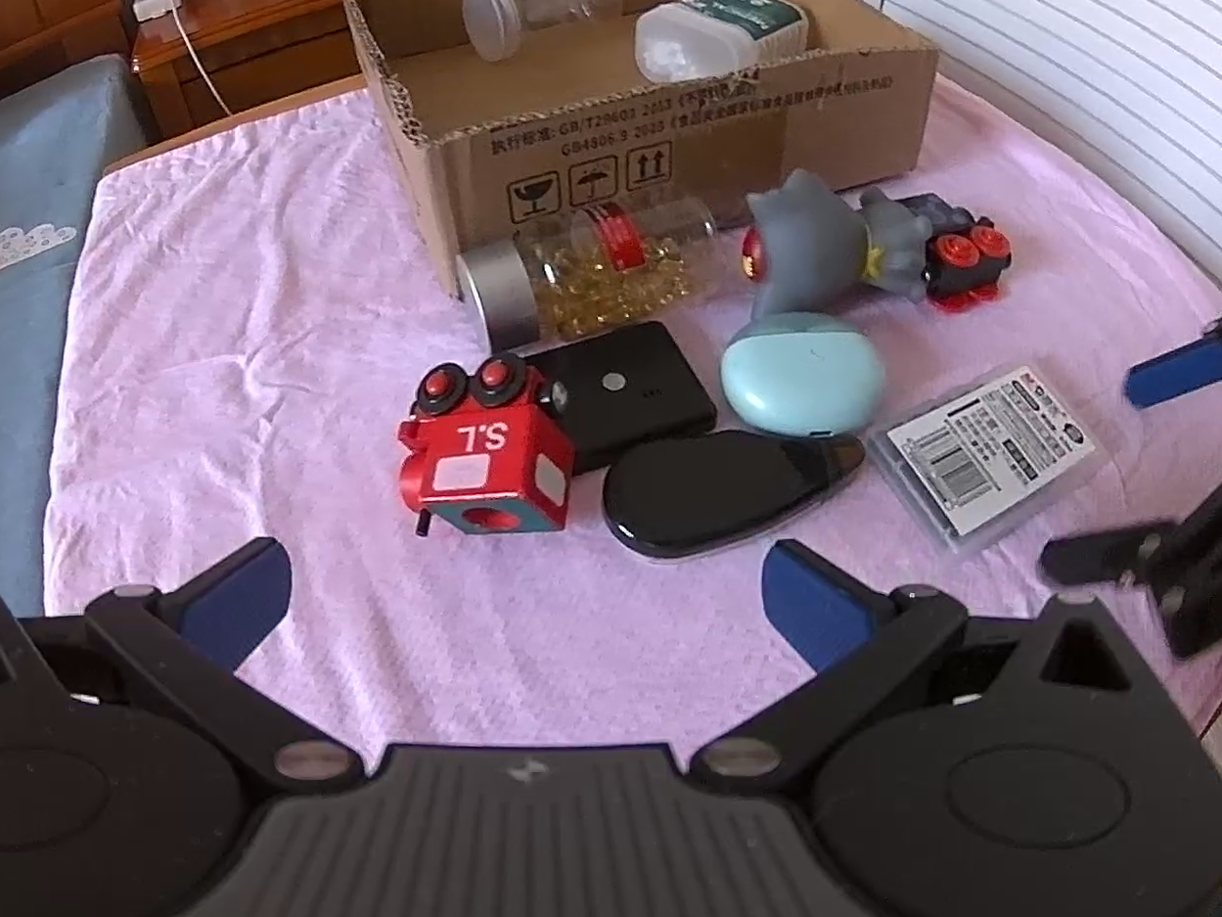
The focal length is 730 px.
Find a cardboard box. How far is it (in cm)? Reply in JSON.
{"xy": [560, 128], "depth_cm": 24.8}
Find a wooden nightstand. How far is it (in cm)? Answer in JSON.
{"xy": [271, 35], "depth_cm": 82.3}
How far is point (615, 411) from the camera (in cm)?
24.2
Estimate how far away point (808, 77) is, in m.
0.267
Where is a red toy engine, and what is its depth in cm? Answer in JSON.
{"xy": [488, 464], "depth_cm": 20.3}
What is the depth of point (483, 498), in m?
0.199
